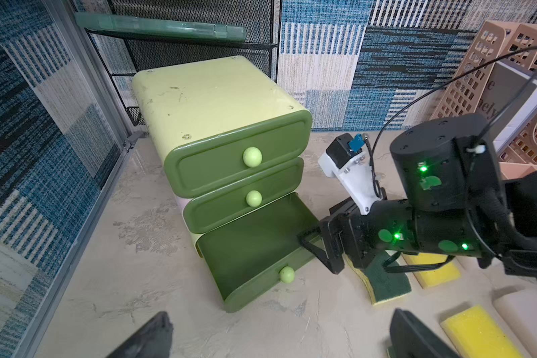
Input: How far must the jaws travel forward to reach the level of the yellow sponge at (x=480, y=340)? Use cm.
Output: 13.7 cm
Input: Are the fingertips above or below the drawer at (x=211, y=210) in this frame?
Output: below
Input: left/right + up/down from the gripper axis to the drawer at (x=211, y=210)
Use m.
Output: left 0.101 m, then down 0.069 m
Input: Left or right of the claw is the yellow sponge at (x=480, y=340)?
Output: right
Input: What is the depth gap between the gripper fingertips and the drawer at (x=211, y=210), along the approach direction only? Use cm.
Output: 20.6 cm
